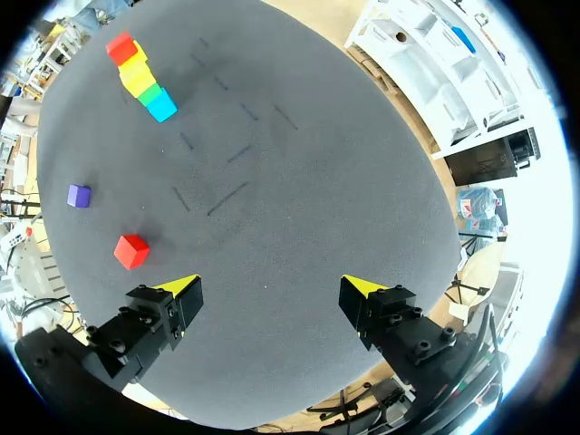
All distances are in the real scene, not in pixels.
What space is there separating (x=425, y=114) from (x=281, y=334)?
146.5 centimetres

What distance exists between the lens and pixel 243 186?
0.211 metres

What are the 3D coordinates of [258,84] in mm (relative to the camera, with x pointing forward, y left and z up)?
(215, 27, 170)

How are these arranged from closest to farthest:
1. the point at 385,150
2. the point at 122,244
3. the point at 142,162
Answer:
1. the point at 122,244
2. the point at 142,162
3. the point at 385,150

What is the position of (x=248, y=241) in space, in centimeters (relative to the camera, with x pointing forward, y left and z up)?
(21.0, 3.3, -3.3)

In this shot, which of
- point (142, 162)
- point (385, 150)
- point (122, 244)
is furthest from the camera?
point (385, 150)

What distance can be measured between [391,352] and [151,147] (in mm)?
291

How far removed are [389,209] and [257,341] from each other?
0.811ft

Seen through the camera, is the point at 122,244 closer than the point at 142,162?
Yes

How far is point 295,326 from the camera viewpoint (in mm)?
214

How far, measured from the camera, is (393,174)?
9.08 inches

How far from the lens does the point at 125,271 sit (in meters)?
0.191

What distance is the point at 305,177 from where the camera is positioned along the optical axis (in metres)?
0.218

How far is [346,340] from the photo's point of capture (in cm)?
22.1

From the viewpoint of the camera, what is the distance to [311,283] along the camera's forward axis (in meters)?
0.217

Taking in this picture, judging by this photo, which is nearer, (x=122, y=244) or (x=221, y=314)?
(x=122, y=244)

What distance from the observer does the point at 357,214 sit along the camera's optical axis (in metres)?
0.224

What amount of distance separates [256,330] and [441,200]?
0.355 m

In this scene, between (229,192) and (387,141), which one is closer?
(229,192)

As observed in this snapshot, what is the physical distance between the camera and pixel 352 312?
88 millimetres

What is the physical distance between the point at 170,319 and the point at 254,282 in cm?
15.0

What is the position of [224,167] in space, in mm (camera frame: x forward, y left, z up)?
(209, 62, 51)

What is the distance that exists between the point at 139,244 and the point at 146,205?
0.050 m
